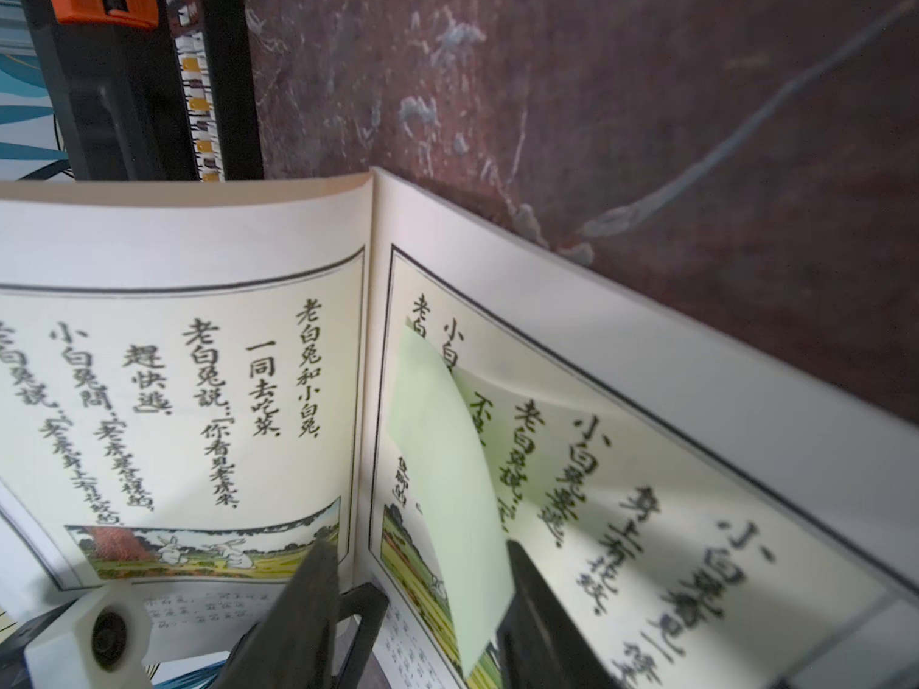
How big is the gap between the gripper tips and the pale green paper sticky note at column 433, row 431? Roughly 1.6 inches.
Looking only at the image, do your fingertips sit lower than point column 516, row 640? No.
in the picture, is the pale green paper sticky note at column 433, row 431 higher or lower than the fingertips Higher.
